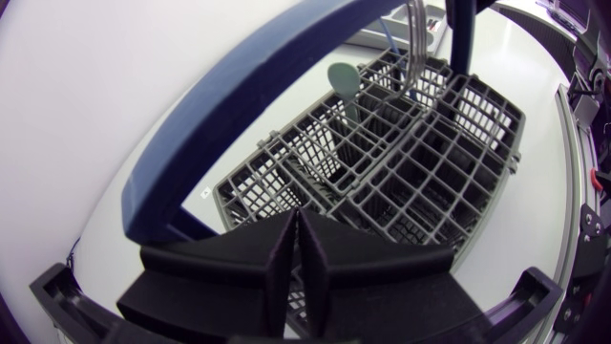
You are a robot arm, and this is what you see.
Is the spot at pixel x=122, y=60 or the spot at pixel x=402, y=41 the nearer one? -> the spot at pixel x=402, y=41
Which is nearest the camera out of the spot at pixel x=153, y=33 and the spot at pixel x=432, y=64? -> the spot at pixel x=432, y=64
What's the range from the camera to the spot at pixel x=285, y=94? -> 39 cm
What distance is the spot at pixel x=337, y=227 from the camera at? -> 7 cm
What depth does the camera see the spot at pixel x=124, y=244 at? -> 31 cm
